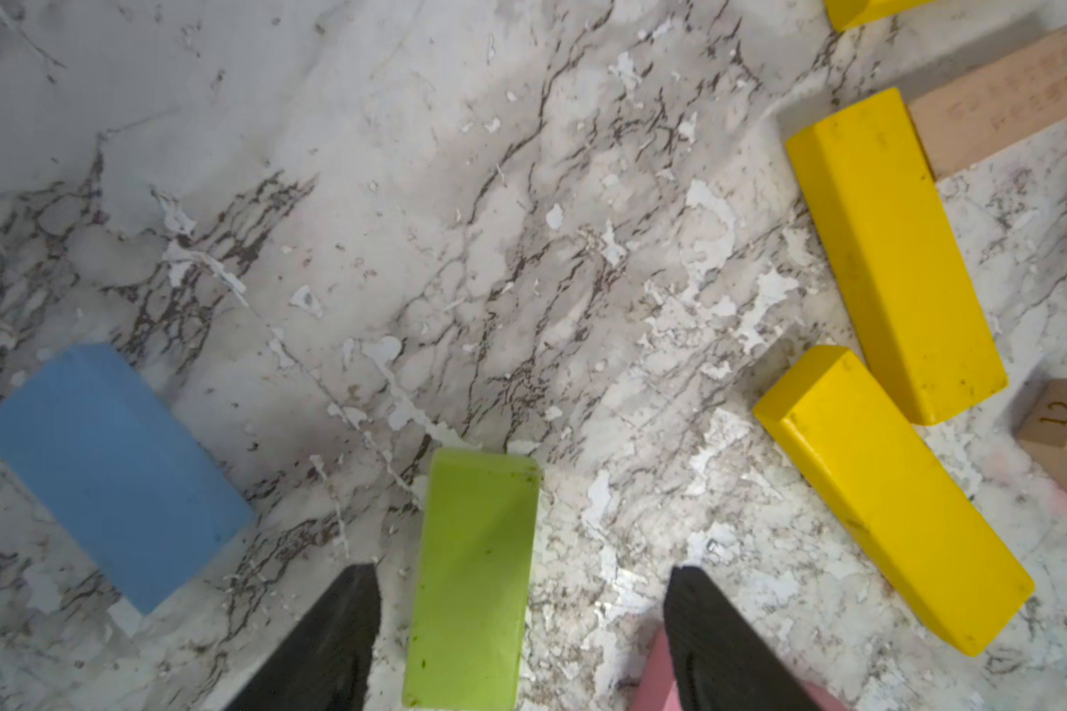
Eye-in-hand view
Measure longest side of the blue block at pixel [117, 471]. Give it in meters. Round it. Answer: The longest side of the blue block at pixel [117, 471] is approximately 0.06m.
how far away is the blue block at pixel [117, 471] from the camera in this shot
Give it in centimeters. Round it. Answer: The blue block at pixel [117, 471] sits 12cm from the camera.
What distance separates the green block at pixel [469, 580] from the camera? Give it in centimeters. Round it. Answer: The z-distance from the camera to the green block at pixel [469, 580] is 13cm.
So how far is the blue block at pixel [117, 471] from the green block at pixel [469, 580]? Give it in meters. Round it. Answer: Going straight from the blue block at pixel [117, 471] to the green block at pixel [469, 580] covers 0.09m.
